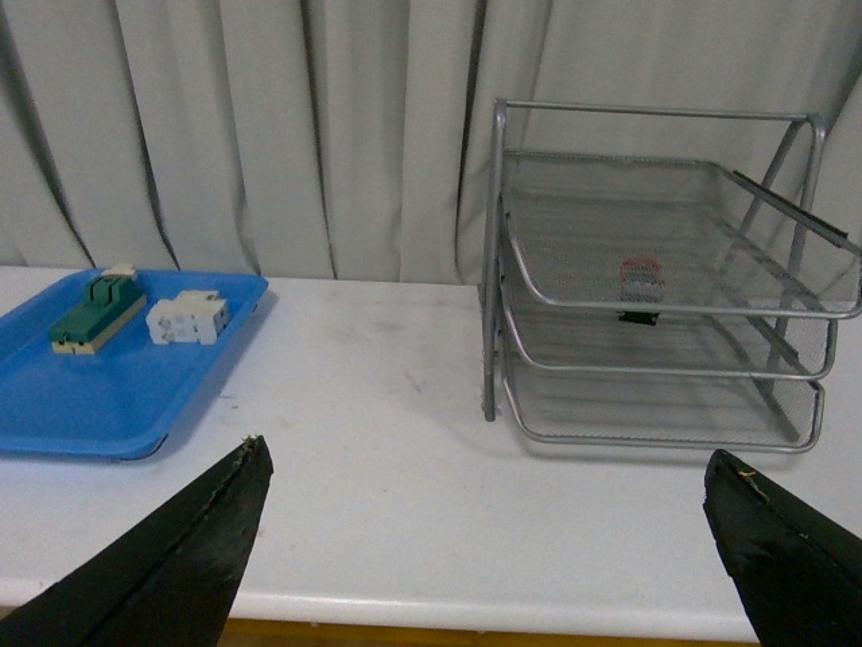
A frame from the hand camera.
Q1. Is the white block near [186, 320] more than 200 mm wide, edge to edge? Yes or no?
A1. No

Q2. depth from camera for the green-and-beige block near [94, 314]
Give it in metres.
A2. I'd say 0.591 m.

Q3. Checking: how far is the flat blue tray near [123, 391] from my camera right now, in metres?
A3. Depth: 0.525 m.

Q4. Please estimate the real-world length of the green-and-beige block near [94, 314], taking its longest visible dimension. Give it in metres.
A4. Looks like 0.117 m.

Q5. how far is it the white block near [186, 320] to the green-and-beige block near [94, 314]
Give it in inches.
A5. Straight line: 4.2 in.

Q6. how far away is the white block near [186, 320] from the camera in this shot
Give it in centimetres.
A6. Around 58.4 cm.

